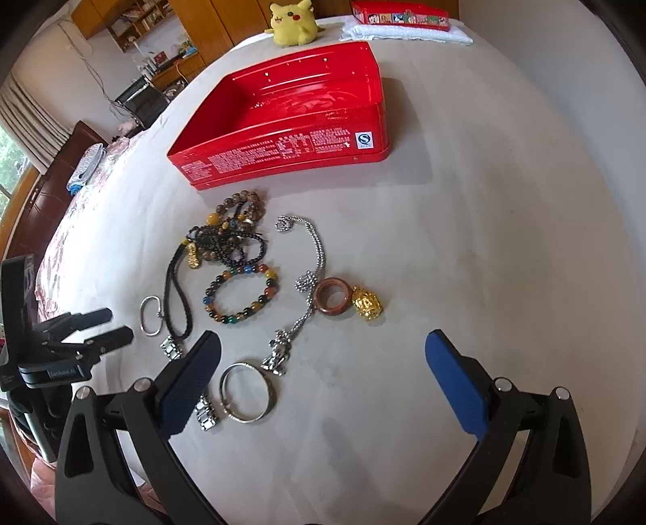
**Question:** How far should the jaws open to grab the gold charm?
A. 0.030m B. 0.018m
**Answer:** B

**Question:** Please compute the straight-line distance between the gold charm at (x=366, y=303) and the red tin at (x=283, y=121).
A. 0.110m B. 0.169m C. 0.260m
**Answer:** B

